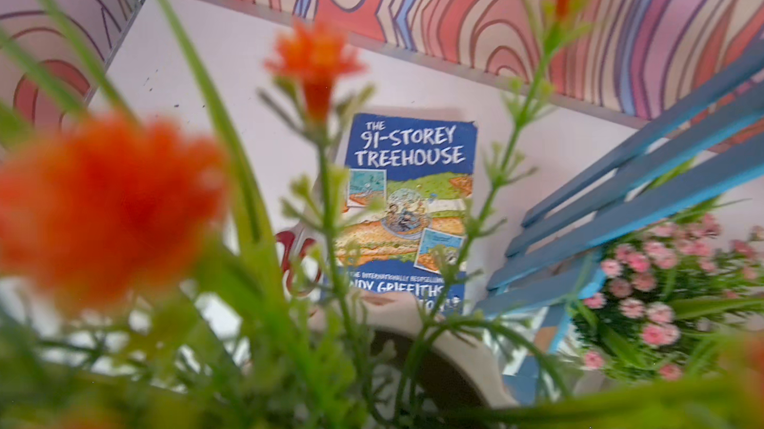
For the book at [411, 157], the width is 0.11 m.
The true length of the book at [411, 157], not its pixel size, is 0.17 m.
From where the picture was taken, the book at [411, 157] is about 0.36 m away.
